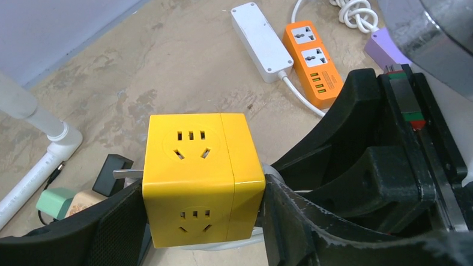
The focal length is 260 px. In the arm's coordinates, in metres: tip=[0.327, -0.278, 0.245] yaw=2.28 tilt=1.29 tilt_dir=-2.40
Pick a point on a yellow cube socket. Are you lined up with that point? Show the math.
Yellow cube socket: at (203, 177)
Spot straight below the gripper: (208, 178)
Gap right in the picture ≈ 0.001 m
Gap up in the picture ≈ -0.008 m
Picture right, in the arm's axes = (cos(yaw), sin(yaw)) = (cos(2.28), sin(2.28)) = (-0.651, 0.759)
Picture up, in the arm's axes = (-sin(yaw), cos(yaw)) = (-0.759, -0.651)
Move = gap right × picture right + gap up × picture up = 0.001 × (-0.651, 0.759) + (-0.008) × (-0.759, -0.651) = (0.005, 0.006) m
Target = tip + move = (0.327, -0.278) + (0.005, 0.006) = (0.332, -0.272) m
Length of the move = √(0.005² + 0.006²) = 0.008 m
Lined up (within 0.02 m)? 0.008 < 0.02, so yes
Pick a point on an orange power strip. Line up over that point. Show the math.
Orange power strip: at (314, 67)
Spot straight below the gripper: (208, 178)
Gap right in the picture ≈ 0.135 m
Gap up in the picture ≈ 0.231 m
Picture right, in the arm's axes = (cos(yaw), sin(yaw)) = (cos(2.28), sin(2.28)) = (-0.651, 0.759)
Picture up, in the arm's axes = (-sin(yaw), cos(yaw)) = (-0.759, -0.651)
Move = gap right × picture right + gap up × picture up = 0.135 × (-0.651, 0.759) + 0.231 × (-0.759, -0.651) = (-0.263, -0.048) m
Target = tip + move = (0.327, -0.278) + (-0.263, -0.048) = (0.064, -0.326) m
Length of the move = √((-0.263)² + (-0.048)²) = 0.267 m
Lined up before the move (within 0.02 m)? 0.267 ≥ 0.02, so no
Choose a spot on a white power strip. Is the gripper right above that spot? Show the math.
White power strip: at (272, 59)
Spot straight below the gripper: (208, 178)
Gap right in the picture ≈ 0.069 m
Gap up in the picture ≈ 0.251 m
Picture right, in the arm's axes = (cos(yaw), sin(yaw)) = (cos(2.28), sin(2.28)) = (-0.651, 0.759)
Picture up, in the arm's axes = (-sin(yaw), cos(yaw)) = (-0.759, -0.651)
Move = gap right × picture right + gap up × picture up = 0.069 × (-0.651, 0.759) + 0.251 × (-0.759, -0.651) = (-0.235, -0.111) m
Target = tip + move = (0.327, -0.278) + (-0.235, -0.111) = (0.092, -0.389) m
Length of the move = √((-0.235)² + (-0.111)²) = 0.260 m
Lined up (within 0.02 m)? 0.260 ≥ 0.02, so no
